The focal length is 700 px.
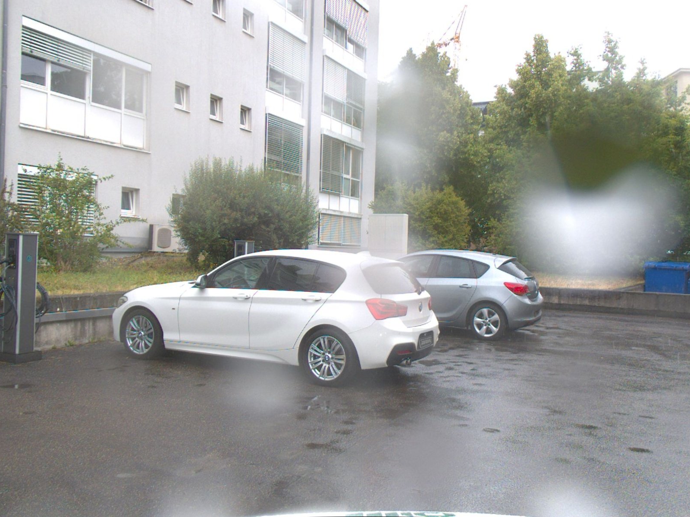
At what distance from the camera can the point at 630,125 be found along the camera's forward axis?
2536 centimetres

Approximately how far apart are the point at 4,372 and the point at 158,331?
1751 millimetres

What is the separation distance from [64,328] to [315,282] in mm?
3862

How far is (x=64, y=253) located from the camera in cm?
1392

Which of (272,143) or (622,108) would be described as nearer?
(622,108)

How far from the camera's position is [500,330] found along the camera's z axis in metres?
12.0

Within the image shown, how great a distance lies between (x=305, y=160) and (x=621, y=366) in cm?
1902

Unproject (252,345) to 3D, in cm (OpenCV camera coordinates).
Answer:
(-107, 97, 817)

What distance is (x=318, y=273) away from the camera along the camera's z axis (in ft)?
25.5

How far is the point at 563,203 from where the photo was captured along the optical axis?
24.5m

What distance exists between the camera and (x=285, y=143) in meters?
26.8

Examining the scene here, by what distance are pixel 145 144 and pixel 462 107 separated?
27.0 m

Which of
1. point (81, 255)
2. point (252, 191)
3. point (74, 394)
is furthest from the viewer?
point (252, 191)

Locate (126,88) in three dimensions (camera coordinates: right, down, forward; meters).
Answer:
(-5.73, -4.24, 18.37)

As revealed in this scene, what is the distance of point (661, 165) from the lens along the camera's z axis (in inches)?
973

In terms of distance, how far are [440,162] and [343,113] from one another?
12436 millimetres

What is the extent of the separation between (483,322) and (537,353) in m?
1.61

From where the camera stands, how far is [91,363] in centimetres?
846

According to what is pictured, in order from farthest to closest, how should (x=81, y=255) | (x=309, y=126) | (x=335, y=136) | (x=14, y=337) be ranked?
(x=335, y=136) > (x=309, y=126) > (x=81, y=255) > (x=14, y=337)

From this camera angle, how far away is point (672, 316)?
1558cm

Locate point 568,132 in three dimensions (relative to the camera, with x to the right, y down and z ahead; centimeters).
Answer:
(818, -441, 2530)

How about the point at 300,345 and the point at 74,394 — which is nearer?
the point at 74,394

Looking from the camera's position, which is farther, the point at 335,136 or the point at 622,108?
the point at 335,136
